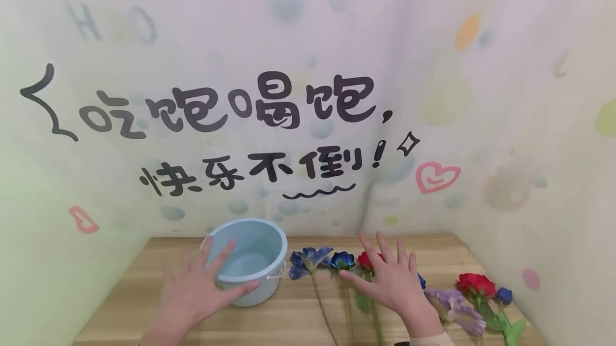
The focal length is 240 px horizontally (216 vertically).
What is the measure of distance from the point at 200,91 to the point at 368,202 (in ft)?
1.784

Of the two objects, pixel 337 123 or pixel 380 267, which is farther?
pixel 337 123

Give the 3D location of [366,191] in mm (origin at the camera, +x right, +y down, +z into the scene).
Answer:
(169, 59, 676)

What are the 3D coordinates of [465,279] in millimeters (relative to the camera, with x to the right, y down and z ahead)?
(401, 301, 604)

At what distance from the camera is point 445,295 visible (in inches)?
21.88

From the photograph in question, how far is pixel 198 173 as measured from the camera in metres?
0.584

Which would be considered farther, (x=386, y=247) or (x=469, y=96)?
(x=469, y=96)

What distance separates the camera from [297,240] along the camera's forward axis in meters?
0.777

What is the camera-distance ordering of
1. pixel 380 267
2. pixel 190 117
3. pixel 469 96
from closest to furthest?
1. pixel 380 267
2. pixel 190 117
3. pixel 469 96

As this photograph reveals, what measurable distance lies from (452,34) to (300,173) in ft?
1.480

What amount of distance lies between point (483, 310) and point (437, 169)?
0.393m

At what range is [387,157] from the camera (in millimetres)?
611

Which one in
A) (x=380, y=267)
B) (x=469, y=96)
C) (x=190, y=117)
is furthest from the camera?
(x=469, y=96)

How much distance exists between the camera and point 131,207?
64.7cm

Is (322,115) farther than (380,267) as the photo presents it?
Yes

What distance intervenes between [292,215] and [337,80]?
17.27 inches

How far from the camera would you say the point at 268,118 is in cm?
52.1

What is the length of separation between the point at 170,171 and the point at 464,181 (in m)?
0.785

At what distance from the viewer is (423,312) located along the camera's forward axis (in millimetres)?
357

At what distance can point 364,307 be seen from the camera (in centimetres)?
56.9

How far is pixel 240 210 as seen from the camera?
688 millimetres

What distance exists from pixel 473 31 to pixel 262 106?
459 millimetres

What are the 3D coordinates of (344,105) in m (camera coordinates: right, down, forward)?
(0.077, -0.160, 0.504)
